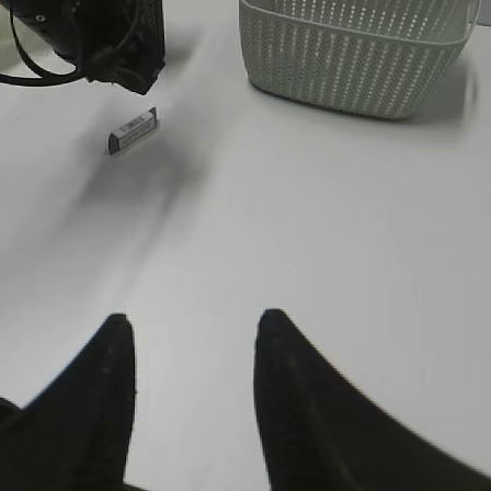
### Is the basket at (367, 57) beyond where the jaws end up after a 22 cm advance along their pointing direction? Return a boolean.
true

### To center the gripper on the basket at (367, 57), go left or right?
right

